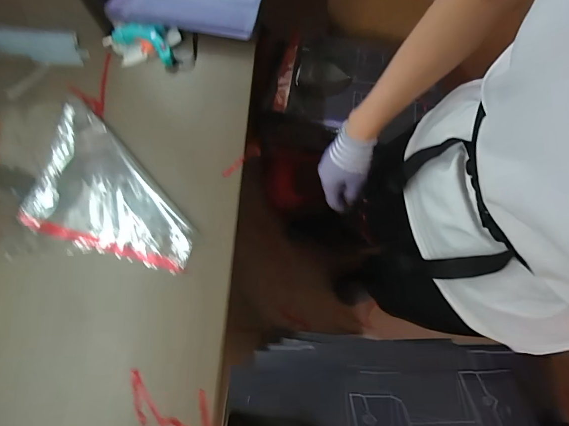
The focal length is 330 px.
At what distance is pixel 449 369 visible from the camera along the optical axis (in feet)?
1.551

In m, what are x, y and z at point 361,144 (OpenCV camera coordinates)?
(0.105, -0.094, 0.458)

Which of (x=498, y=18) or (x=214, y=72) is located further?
(x=214, y=72)

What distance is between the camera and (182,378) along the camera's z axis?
52.0 centimetres

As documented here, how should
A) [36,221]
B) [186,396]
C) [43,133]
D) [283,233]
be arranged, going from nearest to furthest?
[186,396]
[36,221]
[43,133]
[283,233]

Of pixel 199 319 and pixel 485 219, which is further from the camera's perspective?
pixel 199 319

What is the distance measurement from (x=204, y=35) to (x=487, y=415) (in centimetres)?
78.5

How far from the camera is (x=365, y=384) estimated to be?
1.551 feet

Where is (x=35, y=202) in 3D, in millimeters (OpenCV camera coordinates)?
(-440, -19, 597)

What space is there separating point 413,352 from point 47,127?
77.5 cm

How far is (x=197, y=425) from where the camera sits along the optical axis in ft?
1.627

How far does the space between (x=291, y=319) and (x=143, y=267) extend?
2.602 ft

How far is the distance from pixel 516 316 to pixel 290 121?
661mm

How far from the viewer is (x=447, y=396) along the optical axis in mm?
448

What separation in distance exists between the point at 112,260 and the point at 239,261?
2.138 feet

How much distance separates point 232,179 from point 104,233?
0.237 m

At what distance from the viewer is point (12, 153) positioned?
64.8 centimetres

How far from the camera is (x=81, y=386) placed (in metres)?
0.521

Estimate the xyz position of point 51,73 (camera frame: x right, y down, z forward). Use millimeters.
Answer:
(-466, -280, 675)

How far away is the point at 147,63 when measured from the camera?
0.676 m

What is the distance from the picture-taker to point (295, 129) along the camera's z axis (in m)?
0.878

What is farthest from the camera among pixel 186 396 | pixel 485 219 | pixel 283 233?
pixel 283 233

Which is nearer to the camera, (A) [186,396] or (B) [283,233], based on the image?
(A) [186,396]
